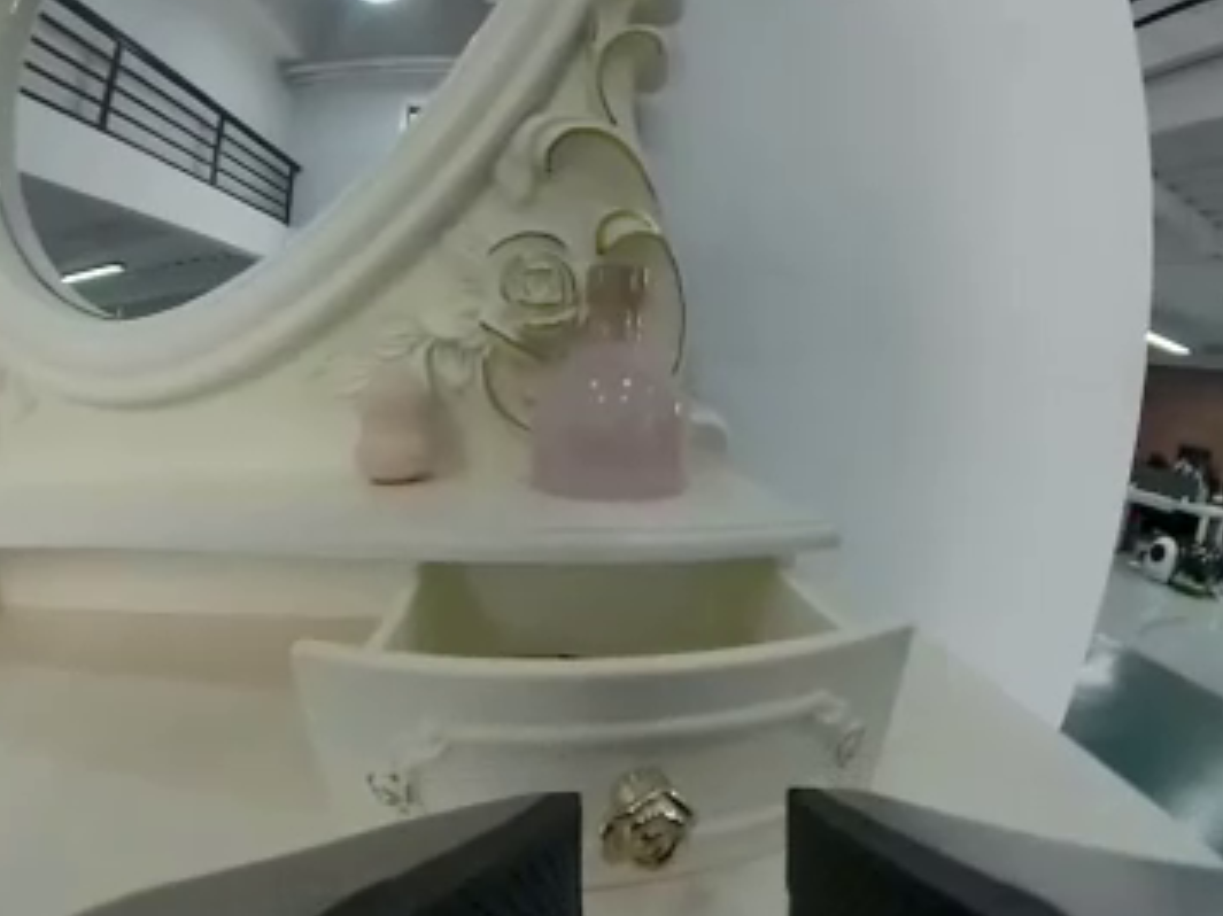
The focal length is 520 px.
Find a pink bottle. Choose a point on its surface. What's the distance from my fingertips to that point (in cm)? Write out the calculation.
Where the fingertips would meet: pixel (710, 770), depth ≈ 11.0 cm
Pink bottle: pixel (608, 411), depth ≈ 21.9 cm
Forward = object depth − fingertip depth = 21.9 − 11.0 = 10.9 cm
Right of the fingertips ≈ -3.7 cm
Down from the fingertips ≈ -10.6 cm
Distance = √(forward² + right² + down²) = √(10.9² + (-3.7)² + (-10.6)²) = 15.6 cm
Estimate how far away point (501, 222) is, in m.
0.249
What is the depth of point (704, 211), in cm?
32.8
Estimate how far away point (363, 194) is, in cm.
22.1
